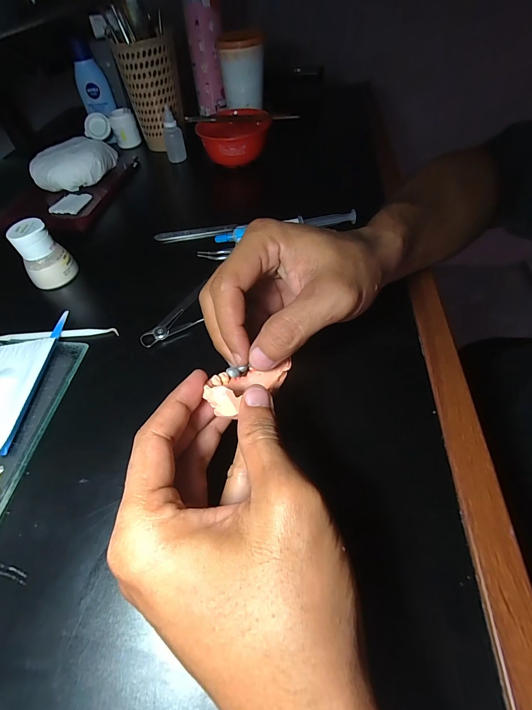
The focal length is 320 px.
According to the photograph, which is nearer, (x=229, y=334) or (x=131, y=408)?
(x=229, y=334)

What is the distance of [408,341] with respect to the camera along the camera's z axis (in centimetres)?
28.2

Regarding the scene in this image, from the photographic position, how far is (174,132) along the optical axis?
1.492 ft

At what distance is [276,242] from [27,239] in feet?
0.88

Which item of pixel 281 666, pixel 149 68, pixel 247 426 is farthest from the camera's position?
pixel 149 68

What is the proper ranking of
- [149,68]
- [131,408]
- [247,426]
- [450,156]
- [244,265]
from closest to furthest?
[247,426]
[244,265]
[131,408]
[450,156]
[149,68]

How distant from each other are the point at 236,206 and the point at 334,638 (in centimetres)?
56.5

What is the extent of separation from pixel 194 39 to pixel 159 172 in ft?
0.73

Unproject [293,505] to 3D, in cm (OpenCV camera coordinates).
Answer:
(0.8, 5.2, 12.0)

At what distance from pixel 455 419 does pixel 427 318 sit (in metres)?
0.09

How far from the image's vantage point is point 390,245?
212 millimetres

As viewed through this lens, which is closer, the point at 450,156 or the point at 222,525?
the point at 222,525

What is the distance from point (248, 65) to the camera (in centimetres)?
44.5

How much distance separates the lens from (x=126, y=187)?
46.8 centimetres

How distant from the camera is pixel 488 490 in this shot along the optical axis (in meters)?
0.21

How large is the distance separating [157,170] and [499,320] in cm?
144.8

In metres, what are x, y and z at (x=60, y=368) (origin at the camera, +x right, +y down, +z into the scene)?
(-0.184, 0.009, 0.265)

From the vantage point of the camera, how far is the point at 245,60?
438mm

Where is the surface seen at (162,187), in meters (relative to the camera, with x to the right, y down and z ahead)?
(-0.178, -0.285, 0.497)

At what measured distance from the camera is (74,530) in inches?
7.91

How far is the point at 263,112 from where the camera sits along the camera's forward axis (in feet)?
1.43

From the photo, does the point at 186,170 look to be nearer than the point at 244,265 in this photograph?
No

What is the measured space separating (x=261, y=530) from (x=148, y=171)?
21.83 inches
